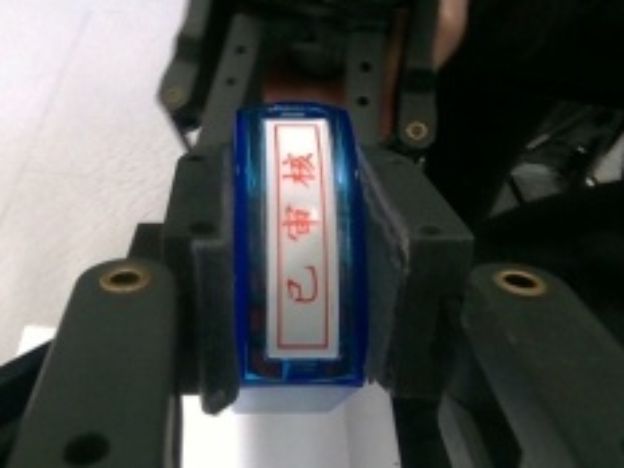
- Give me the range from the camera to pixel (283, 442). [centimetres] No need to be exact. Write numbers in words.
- Twenty-five centimetres
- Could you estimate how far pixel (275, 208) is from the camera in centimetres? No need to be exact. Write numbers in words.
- Eight centimetres
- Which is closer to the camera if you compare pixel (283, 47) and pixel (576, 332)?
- Pixel (576, 332)
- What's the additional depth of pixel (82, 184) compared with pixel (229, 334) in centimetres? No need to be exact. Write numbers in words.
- Twenty-four centimetres
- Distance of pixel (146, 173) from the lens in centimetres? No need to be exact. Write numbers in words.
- Thirty-four centimetres
